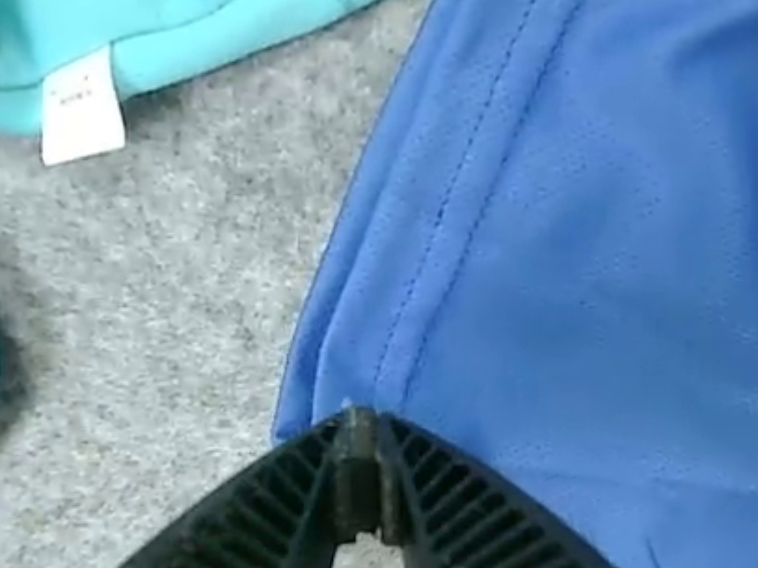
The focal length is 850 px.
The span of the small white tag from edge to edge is 0.5 inches.
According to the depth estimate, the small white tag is 5.6 inches from the camera.
